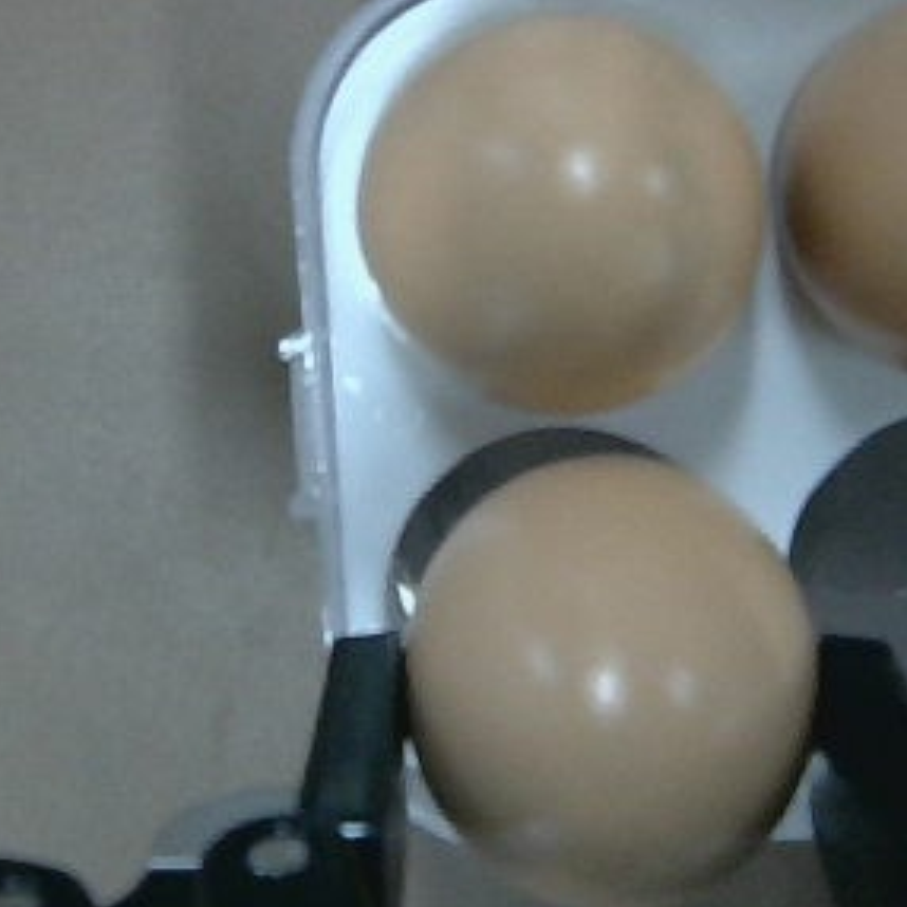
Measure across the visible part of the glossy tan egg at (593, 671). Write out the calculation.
True size ≈ 3.9 cm
Edge pixels: (408, 696), (817, 641)
Apparent size = √((817 - 408)² + (696 - 641)²) = 413 px
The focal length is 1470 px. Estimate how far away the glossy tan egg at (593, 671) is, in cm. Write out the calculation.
Distance = focal length · true size / apparent size = 1470 · 3.9 / 413 = 13.9 cm
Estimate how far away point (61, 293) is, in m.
0.198
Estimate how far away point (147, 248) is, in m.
0.196
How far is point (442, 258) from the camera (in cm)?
13.9
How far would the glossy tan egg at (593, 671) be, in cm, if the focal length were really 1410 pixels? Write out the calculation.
Distance = focal length · true size / apparent size = 1410 · 3.9 / 413 = 13.3 cm
